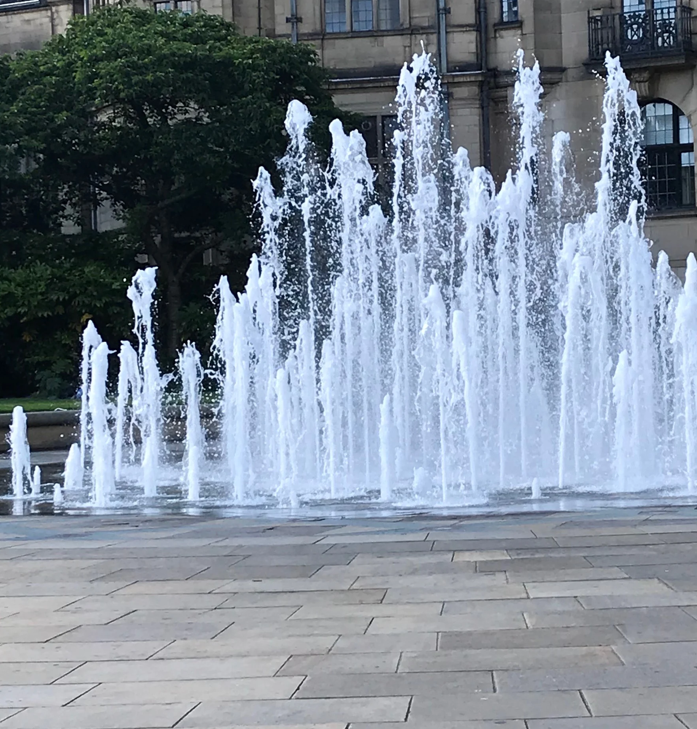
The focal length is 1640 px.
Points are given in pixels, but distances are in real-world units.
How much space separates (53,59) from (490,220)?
1162 cm

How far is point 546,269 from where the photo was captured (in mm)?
39633

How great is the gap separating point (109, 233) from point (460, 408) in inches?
746

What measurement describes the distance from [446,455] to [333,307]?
12160 mm

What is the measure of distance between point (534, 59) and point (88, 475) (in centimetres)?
2345

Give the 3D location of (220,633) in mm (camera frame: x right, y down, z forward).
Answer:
(-704, 1478, 9093)

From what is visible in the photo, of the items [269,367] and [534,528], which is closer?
[534,528]

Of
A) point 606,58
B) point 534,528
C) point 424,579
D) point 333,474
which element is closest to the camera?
point 424,579

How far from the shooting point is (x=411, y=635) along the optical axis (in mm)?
8814

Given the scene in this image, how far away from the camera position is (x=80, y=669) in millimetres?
8283

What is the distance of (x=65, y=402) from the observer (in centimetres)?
3136

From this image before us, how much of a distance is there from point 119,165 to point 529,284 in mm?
10143

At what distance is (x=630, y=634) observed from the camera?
8.61 m

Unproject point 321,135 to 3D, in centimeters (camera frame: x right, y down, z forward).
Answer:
(-61, -527, 3766)

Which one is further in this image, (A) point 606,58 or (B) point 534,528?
(A) point 606,58

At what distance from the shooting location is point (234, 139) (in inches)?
1433

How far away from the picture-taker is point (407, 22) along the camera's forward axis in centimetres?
4214

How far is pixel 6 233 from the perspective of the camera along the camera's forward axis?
3820cm

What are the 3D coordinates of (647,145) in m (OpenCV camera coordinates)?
(7.73, -5.67, 41.96)

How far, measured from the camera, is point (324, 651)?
8.44 metres

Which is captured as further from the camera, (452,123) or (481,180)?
(452,123)

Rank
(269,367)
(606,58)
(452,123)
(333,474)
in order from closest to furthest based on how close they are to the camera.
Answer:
(333,474) < (269,367) < (606,58) < (452,123)

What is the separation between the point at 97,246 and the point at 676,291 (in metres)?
13.7
